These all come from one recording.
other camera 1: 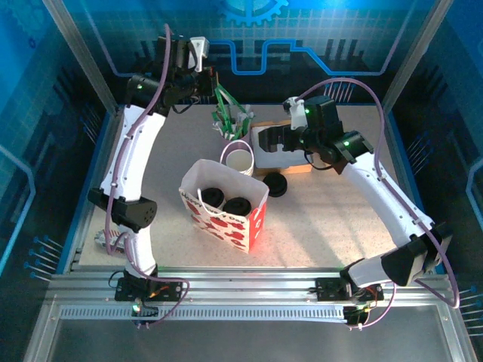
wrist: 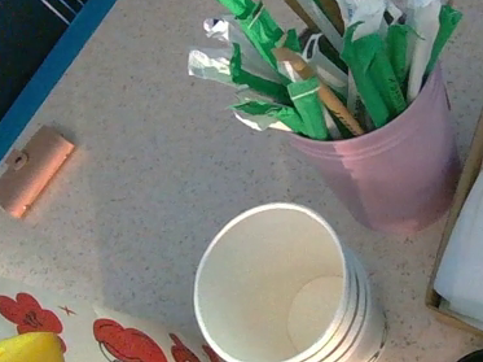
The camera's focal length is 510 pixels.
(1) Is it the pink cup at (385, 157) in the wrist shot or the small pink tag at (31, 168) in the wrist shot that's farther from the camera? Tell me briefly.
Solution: The small pink tag is further.
